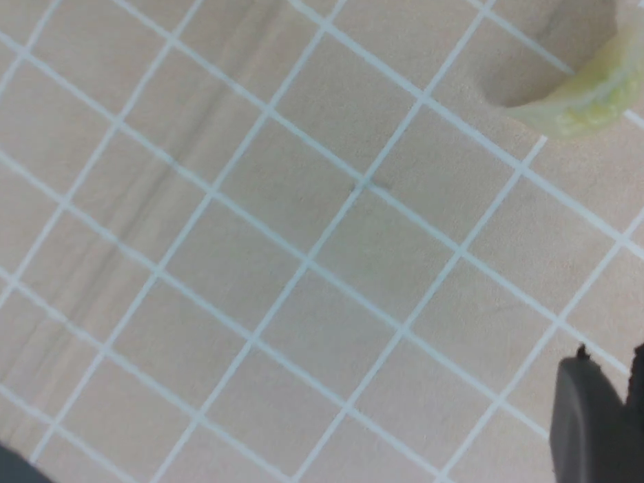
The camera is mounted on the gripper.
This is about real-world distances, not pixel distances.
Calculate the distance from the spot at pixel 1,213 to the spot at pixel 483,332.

209mm

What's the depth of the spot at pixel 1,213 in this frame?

277mm

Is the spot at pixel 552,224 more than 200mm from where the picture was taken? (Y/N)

Y

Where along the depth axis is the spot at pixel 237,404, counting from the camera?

268mm

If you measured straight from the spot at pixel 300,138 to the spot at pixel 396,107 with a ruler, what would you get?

41mm

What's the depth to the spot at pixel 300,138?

257mm

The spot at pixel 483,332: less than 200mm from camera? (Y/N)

N

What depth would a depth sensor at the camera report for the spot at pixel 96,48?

267mm

